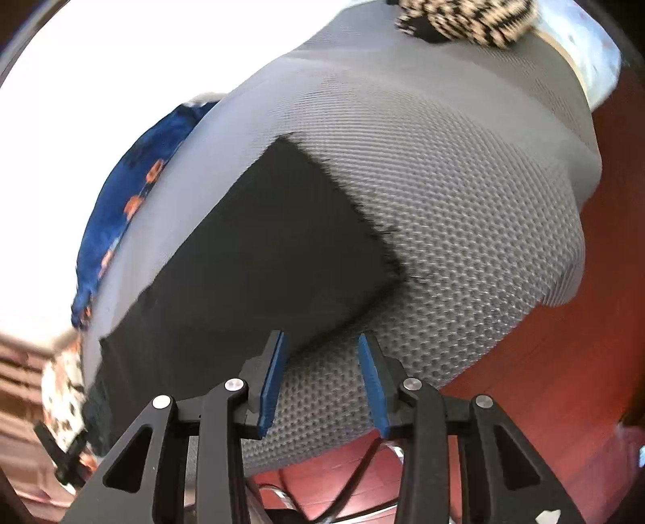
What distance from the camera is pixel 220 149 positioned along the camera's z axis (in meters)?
0.329

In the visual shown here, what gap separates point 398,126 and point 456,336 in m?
0.177

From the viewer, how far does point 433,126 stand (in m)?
0.167

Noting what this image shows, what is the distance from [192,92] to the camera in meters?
0.392

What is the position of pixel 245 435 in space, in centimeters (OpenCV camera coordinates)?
(-2.4, 5.1, 6.5)

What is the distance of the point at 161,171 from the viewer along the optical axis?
0.437 meters

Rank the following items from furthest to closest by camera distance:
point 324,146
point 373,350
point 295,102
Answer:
point 295,102 > point 324,146 > point 373,350

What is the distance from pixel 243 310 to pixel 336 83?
28.9cm

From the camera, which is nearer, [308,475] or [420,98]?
[420,98]

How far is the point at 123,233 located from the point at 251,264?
0.533 metres

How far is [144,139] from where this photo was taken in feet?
1.261

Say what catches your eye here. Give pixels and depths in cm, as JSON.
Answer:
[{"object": "frayed leg hem", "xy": [363, 218], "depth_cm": 17.0}]

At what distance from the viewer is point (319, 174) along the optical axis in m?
0.202

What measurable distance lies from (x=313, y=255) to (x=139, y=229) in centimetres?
46.7

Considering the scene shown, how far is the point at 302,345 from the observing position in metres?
0.155

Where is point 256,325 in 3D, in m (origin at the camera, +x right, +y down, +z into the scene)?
(-0.045, 0.036, 0.170)

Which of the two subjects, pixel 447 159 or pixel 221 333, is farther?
pixel 221 333

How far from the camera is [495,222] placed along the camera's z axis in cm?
12.7
